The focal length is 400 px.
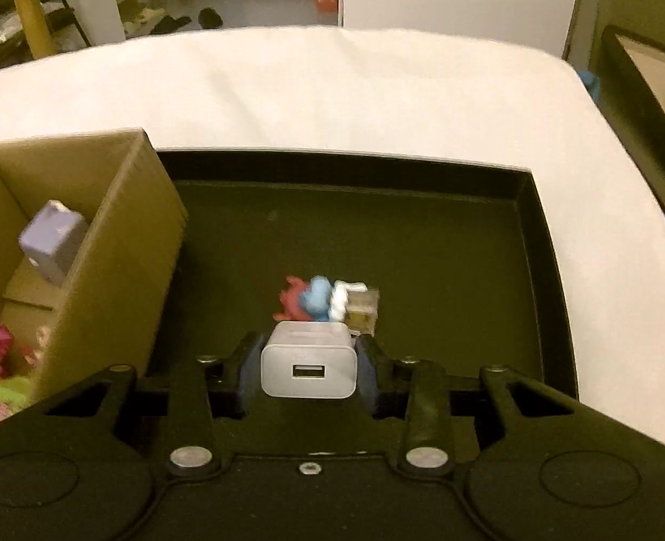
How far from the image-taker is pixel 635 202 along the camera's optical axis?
11.86 inches

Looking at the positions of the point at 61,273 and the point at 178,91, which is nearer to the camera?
the point at 61,273

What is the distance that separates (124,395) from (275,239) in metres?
0.203

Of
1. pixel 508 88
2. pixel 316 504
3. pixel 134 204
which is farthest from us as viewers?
pixel 508 88

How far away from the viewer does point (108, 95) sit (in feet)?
1.440

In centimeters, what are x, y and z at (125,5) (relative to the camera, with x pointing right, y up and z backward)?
(-146.9, 188.0, -211.2)

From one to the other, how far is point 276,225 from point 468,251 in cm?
13.5

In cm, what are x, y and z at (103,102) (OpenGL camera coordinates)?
(-29.9, 21.7, -42.7)

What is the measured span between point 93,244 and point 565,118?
467 mm

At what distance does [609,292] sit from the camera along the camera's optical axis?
0.807 feet

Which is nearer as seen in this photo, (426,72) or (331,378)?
(331,378)

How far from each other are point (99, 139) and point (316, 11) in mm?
2073

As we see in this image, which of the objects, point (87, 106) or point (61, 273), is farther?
point (87, 106)

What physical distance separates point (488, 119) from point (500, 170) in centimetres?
14.5

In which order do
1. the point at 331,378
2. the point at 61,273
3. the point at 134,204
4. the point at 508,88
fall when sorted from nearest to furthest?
the point at 331,378, the point at 134,204, the point at 61,273, the point at 508,88

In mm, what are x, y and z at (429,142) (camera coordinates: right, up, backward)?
(91, 117, -352)

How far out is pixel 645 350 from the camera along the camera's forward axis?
0.216 meters

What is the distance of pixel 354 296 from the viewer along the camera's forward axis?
224 millimetres

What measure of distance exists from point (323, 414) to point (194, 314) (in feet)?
0.330

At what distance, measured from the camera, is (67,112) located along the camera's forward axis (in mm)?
422

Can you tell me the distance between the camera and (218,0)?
2041 mm

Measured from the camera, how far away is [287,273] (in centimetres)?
25.5

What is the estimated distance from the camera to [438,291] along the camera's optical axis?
246 mm
